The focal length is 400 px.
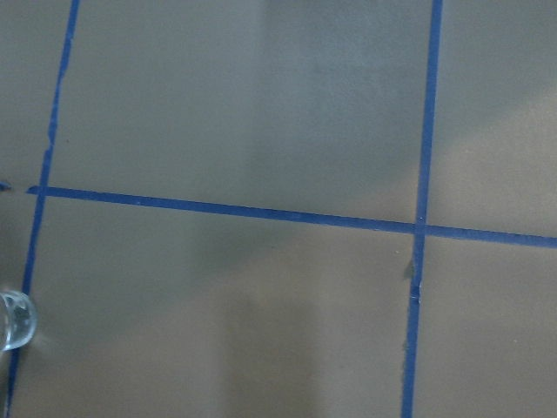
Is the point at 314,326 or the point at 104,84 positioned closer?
the point at 314,326

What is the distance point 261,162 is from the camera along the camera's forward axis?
416 mm

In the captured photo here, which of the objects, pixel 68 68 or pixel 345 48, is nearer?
pixel 345 48

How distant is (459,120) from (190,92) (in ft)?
0.915

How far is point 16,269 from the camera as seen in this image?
1.429 feet

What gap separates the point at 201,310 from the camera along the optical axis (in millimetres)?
407

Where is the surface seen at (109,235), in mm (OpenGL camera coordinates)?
(-181, -30, -427)

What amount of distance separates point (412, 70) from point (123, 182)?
1.059 ft

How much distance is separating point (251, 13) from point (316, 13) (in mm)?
70

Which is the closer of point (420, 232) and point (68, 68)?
point (420, 232)

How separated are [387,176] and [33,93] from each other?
403 millimetres

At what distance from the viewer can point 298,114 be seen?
0.416 meters

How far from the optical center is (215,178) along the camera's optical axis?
1.378 feet

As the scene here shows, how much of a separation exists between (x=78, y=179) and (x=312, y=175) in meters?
0.253

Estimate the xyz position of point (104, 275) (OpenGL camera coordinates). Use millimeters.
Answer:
(-184, -71, -423)

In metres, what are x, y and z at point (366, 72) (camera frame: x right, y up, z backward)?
(0.089, 0.138, -0.412)

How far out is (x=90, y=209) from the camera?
1.420 feet

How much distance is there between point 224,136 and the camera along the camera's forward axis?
0.423 metres

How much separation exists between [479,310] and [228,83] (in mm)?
337

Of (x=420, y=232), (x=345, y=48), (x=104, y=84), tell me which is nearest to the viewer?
(x=420, y=232)

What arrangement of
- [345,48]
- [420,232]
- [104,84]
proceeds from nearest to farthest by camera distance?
[420,232] → [345,48] → [104,84]

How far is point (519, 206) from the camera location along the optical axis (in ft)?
1.253

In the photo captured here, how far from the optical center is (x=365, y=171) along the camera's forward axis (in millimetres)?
402
